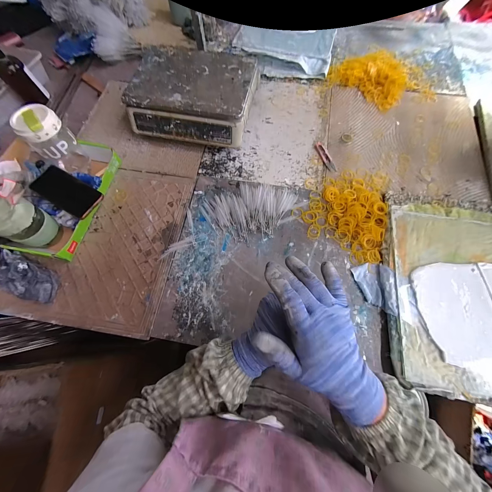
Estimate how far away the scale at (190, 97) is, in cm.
59.1
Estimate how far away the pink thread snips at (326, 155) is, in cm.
59.5
